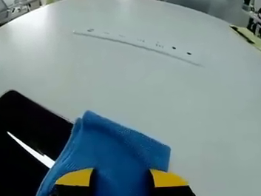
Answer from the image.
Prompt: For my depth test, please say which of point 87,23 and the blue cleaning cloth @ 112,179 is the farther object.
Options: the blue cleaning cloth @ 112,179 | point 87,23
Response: point 87,23

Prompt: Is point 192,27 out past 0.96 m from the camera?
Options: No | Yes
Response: No

